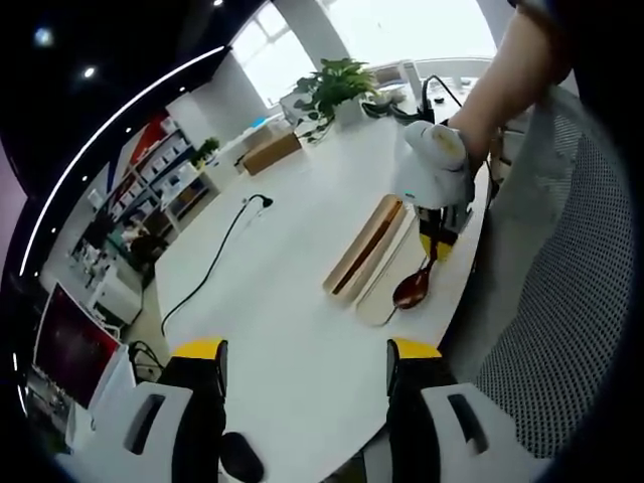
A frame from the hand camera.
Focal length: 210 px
[request] How much farther into the scene does point [315, 301] lie than point [415, 186] in m?
[reply] Approximately 0.192 m
[request] depth of point [370, 270]
Give it in m.
[reply] Approximately 0.342 m
[request] Does point [199, 105] appear deeper in the image than point [374, 204]?
[reply] Yes
[request] Can you measure point [480, 132] to point [199, 105] in m?
[reply] Approximately 5.743 m
